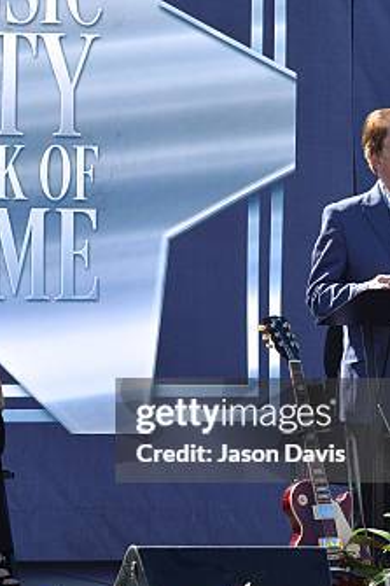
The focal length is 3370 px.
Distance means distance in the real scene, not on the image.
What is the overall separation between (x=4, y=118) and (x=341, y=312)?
3.40 metres

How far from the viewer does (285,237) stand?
12.6m

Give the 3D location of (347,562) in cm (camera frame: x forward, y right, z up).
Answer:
(892, 40, -71)

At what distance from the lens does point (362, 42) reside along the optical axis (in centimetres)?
1266

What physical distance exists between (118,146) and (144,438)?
1094 millimetres

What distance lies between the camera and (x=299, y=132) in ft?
41.7

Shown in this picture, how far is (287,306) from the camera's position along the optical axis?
1259cm

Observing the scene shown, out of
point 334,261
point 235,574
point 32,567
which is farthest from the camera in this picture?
point 32,567

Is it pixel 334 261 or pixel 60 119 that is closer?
pixel 334 261

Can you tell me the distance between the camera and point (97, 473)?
12497 mm

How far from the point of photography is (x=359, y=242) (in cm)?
980

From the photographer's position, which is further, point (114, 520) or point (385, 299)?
point (114, 520)

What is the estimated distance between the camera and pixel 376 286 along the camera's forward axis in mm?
8796

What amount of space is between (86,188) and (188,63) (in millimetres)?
650

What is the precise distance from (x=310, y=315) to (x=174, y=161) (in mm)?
768

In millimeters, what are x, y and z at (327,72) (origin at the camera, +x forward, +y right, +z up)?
(12710, 502, 832)

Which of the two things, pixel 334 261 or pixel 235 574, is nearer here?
pixel 235 574

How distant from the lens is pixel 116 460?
493 inches

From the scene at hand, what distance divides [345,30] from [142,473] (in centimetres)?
184

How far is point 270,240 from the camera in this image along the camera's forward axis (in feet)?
41.5

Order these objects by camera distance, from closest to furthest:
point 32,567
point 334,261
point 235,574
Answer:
1. point 235,574
2. point 334,261
3. point 32,567

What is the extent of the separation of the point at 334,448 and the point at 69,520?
183 cm

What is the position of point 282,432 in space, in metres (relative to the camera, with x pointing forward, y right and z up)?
(12.44, 0.32, -0.52)
